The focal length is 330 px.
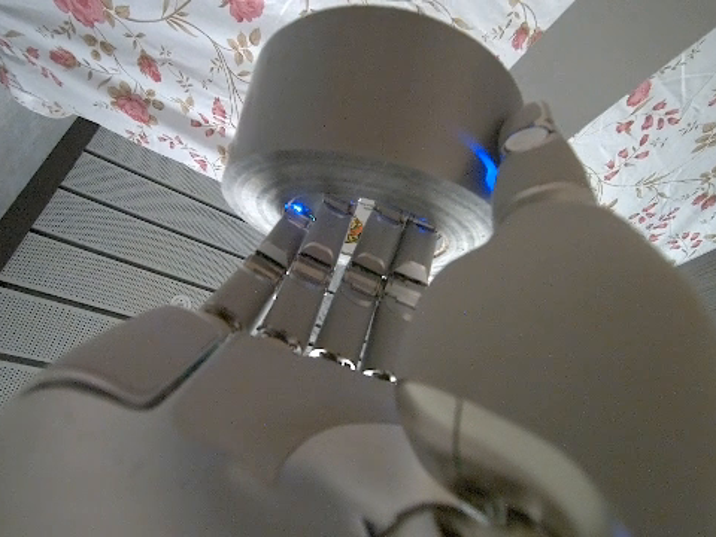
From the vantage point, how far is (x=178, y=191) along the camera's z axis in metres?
1.48

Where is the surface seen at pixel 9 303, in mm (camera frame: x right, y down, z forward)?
(-1105, 103, 1000)

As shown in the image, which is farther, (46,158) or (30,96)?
(46,158)

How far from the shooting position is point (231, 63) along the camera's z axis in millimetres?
584

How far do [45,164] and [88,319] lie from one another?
57.2cm

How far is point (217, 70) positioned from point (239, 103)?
0.06 metres

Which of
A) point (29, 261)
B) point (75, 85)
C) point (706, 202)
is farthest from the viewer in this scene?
point (29, 261)

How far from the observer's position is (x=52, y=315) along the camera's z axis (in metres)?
1.06

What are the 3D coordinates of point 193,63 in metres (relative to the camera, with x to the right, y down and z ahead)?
(-0.292, -0.334, 0.585)

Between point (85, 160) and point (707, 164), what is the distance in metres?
1.89

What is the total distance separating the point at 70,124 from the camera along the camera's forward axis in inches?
51.06

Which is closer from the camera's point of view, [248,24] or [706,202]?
[248,24]

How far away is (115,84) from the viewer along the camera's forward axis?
2.034ft

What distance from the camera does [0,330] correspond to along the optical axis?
0.96 metres

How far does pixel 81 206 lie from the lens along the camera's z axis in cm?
121.9

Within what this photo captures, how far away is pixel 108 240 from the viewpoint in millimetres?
1232

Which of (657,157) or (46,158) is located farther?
(46,158)

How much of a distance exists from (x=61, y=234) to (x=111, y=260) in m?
0.17

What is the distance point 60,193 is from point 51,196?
3.0cm

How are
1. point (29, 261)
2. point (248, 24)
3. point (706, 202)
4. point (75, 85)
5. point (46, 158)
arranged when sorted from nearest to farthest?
point (248, 24)
point (75, 85)
point (706, 202)
point (29, 261)
point (46, 158)

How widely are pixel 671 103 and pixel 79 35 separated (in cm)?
103.0

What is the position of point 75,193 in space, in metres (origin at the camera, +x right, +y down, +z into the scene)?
(-1.075, -0.264, 1.222)

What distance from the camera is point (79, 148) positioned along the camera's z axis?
1285 mm
